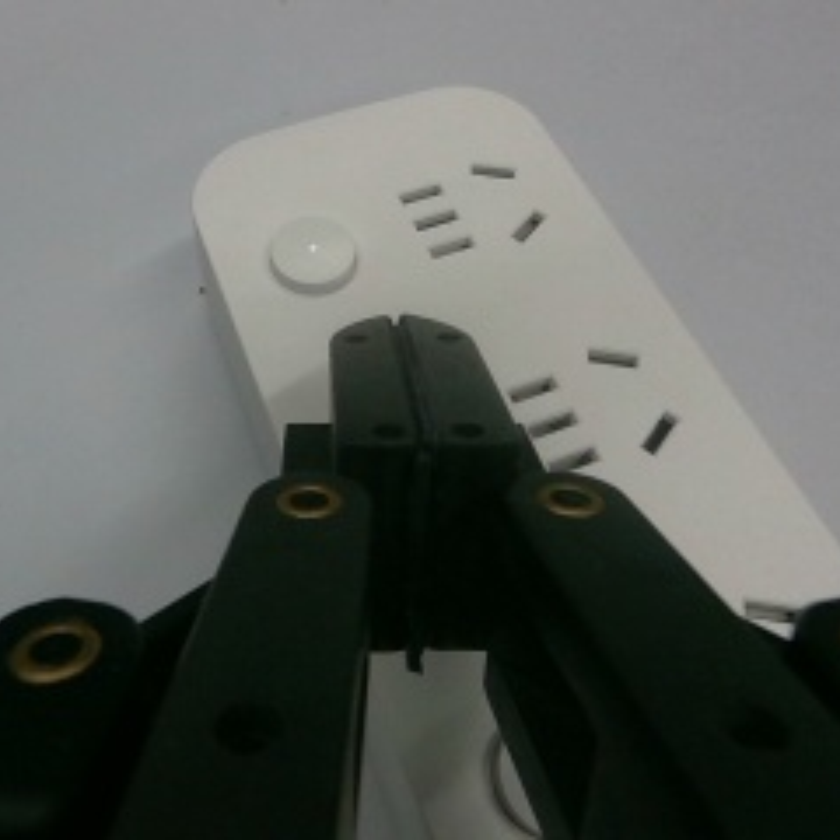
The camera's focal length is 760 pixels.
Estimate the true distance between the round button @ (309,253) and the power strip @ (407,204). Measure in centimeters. 2.2cm
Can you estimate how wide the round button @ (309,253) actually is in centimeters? 1.4cm
